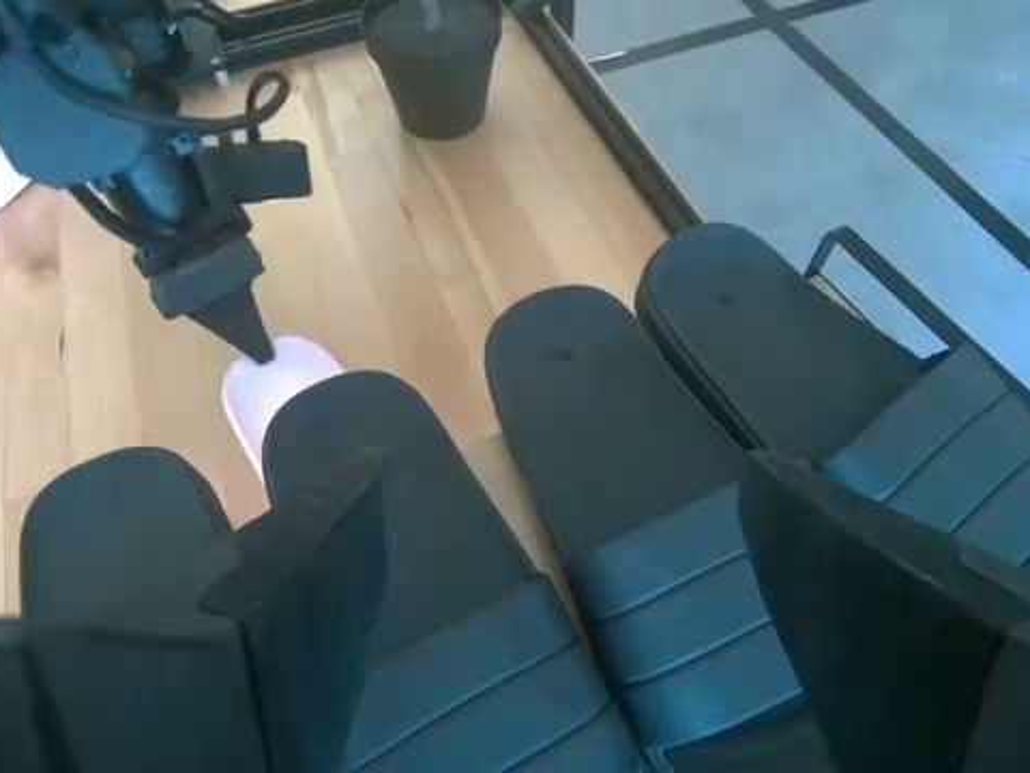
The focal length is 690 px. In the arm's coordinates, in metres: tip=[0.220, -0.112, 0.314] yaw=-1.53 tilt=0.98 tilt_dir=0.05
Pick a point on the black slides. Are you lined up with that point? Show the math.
Black slides: at (567, 454)
Where the gripper would land, going straight down: (548, 680)
Error right in the picture ≈ 0.012 m
Error up in the picture ≈ 0.091 m
Picture right, in the arm's axes = (cos(yaw), sin(yaw)) = (cos(-1.53), sin(-1.53)) = (0.041, -0.999)
Picture up, in the arm's axes = (-sin(yaw), cos(yaw)) = (0.999, 0.041)
Move = error right × picture right + error up × picture up = 0.012 × (0.041, -0.999) + 0.091 × (0.999, 0.041) = (0.091, -0.008) m
Goal = tip + move = (0.220, -0.112) + (0.091, -0.008) = (0.311, -0.120) m
Length of the move = √(0.091² + (-0.008)²) = 0.091 m
Lined up (within 0.02 m)? 0.091 ≥ 0.02, so no
